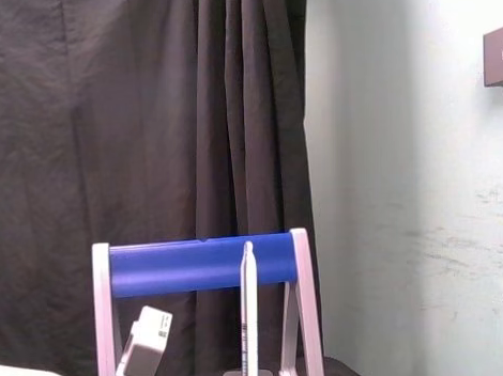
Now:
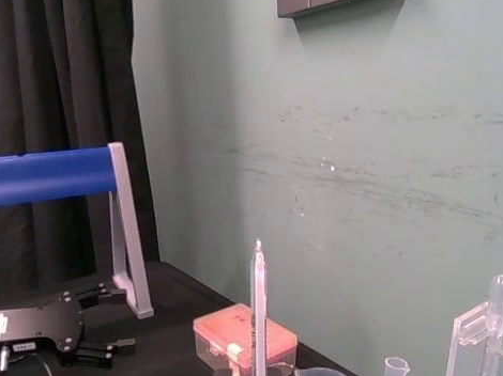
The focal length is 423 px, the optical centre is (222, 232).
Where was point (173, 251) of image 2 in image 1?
[335, 341]
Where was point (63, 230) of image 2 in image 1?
[224, 308]
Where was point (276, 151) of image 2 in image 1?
[475, 237]
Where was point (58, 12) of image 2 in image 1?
[237, 99]
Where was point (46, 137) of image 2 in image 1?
[216, 216]
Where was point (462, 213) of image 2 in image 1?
out of view
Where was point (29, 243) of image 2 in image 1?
[189, 318]
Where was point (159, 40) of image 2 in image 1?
[329, 118]
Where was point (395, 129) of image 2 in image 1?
out of view
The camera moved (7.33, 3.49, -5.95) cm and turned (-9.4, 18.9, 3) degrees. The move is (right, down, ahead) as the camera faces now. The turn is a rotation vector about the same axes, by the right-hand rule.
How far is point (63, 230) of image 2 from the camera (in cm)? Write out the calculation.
Same point in image 1: (224, 308)
Lens distortion: small
Without the rotation = (224, 308) rotated by (9.4, -18.9, -3) degrees = (83, 243)
Parallax in x = 83 - 63 = 20 px
Pixels from centre = 83 - 222 = -139 px
Depth = (focal length * move right - pixels from centre * move ahead) / parallax = (423 * 7.33 - (-139) * (-5.95)) / 20 = (3100.59 - 827.05) / 20 = 2273.54 / 20 = 113.7 cm
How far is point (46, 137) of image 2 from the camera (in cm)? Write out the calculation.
Same point in image 1: (216, 216)
Lens distortion: small
Without the rotation = (216, 216) rotated by (9.4, -18.9, -3) degrees = (66, 146)
Parallax in x = 66 - 46 = 20 px
Pixels from centre = 66 - 222 = -156 px
Depth = (focal length * move right - pixels from centre * move ahead) / parallax = (423 * 7.33 - (-156) * (-5.95)) / 20 = (3100.59 - 928.2) / 20 = 2172.39 / 20 = 108.6 cm
